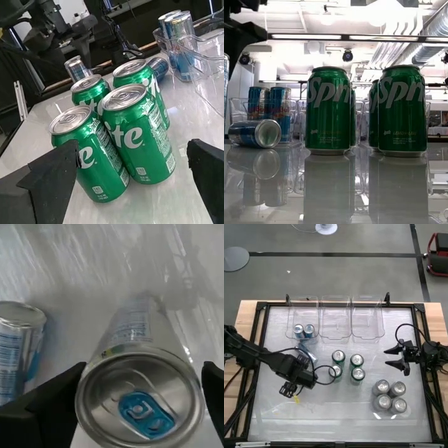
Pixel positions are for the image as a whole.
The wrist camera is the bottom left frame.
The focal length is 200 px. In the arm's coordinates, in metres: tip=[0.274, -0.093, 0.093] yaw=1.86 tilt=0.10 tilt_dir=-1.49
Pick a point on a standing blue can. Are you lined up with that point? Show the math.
Standing blue can: pixel (138, 373)
Going straight down, the gripper lands at: (145, 372)
Error right in the picture ~ -0.003 m
Error up in the picture ~ 0.013 m
Picture right, in the arm's axes = (cos(yaw), sin(yaw)) = (cos(1.86), sin(1.86)) = (-0.285, 0.958)
Picture up, in the arm's axes = (-sin(yaw), cos(yaw)) = (-0.958, -0.285)
Move = error right * picture right + error up * picture up = -0.003 * (-0.285, 0.958) + 0.013 * (-0.958, -0.285) = (-0.012, -0.007) m
Target = tip + move = (0.274, -0.093) + (-0.012, -0.007) = (0.262, -0.100) m
Length of the move = sqrt((-0.012)**2 + (-0.007)**2) = 0.014 m
Lined up (within 0.02 m)? 0.014 < 0.02, so yes
